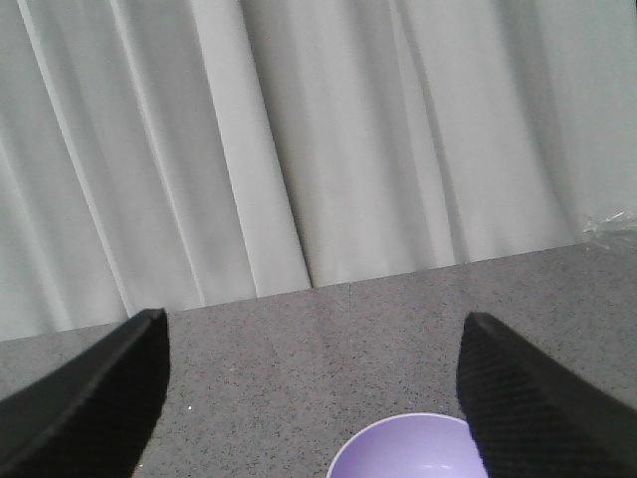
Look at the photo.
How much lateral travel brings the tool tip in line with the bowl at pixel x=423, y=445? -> right: 8.7 cm
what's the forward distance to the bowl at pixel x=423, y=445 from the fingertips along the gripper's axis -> 20.9 cm
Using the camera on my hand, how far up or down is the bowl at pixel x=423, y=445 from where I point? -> down: 24.1 cm
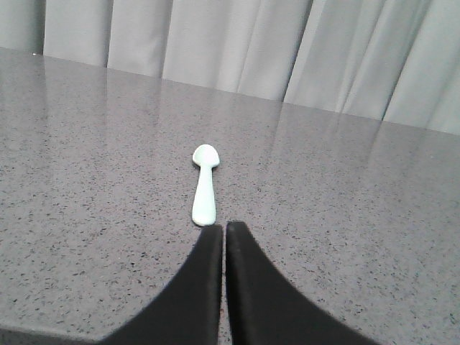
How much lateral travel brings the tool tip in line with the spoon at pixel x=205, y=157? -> left: 1.4 cm
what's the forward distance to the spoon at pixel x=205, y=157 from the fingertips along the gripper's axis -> 29.0 cm
